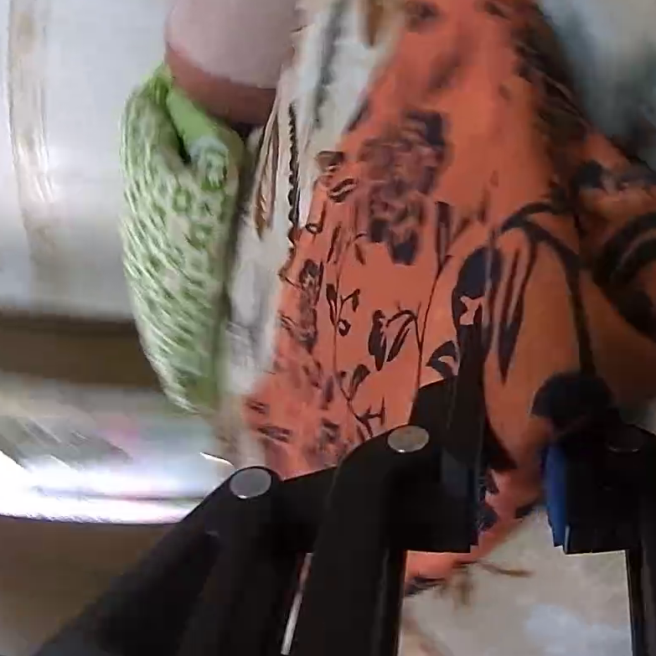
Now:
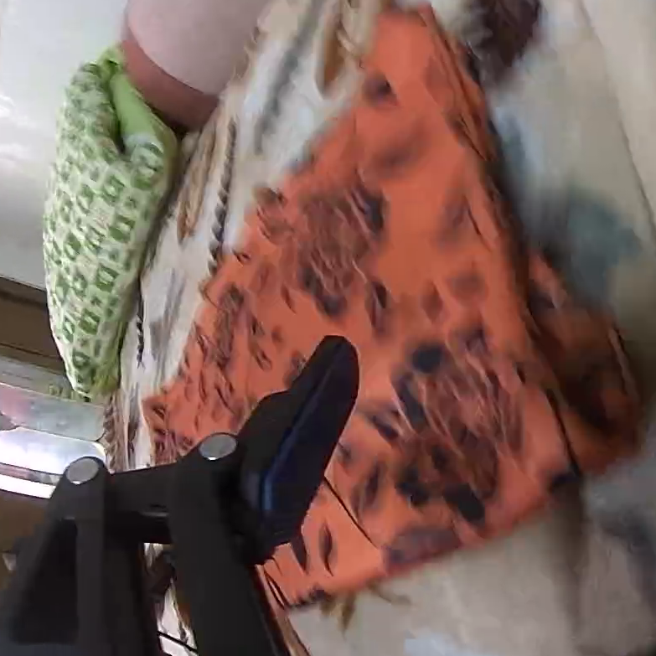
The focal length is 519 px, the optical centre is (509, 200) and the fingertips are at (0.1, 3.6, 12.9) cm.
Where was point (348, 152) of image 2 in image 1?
[398, 84]
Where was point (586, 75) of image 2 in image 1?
out of view
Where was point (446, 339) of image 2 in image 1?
[505, 241]
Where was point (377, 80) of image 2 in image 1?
[417, 8]
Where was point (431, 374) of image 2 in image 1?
[491, 286]
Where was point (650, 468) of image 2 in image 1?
out of view
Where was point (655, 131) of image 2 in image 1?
out of view
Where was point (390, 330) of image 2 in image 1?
[454, 251]
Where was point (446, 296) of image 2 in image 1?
[505, 193]
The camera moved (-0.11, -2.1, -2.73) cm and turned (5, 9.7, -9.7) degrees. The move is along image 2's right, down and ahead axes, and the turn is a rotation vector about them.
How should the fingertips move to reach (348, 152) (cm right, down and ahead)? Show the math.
Same point in image 1: (398, 84)
Lens distortion: small
With the camera's turn undone = (398, 84) rotated by (-5, -9.7, 9.7) degrees = (323, 101)
Parallax in y = 101 - 152 = -51 px
Pixels from centre = 101 - 200 = -99 px
Depth = (focal length · move down - pixels from centre · move ahead) / parallax = (519 · (-2.1) - (-99) · (-2.73)) / (-51) = (-1089.9 - 270.27) / (-51) = -1360.17 / (-51) = 26.7 cm
Right of the camera ≈ -8.6 cm
Down from the camera ≈ -2.6 cm
From the fingertips = (right, down, depth) - fingertips = (-8.6, -2.6, 26.7) - (0.1, 3.6, 12.9) = (-8.7, -6.2, 13.8) cm
Would the fingertips close on that exact spot? no
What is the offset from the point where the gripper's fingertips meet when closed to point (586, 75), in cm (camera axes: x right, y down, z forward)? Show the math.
Same point in image 1: out of view, so can't triangulate
Depth by eye ≈ 18.7 cm
Right of the camera ≈ 2.9 cm
Down from the camera ≈ -4.6 cm
From the fingertips = (right, down, depth) - fingertips = (2.9, -4.6, 18.7) - (0.1, 3.6, 12.9) = (2.8, -8.2, 5.8) cm
Would the fingertips close on that exact spot? no
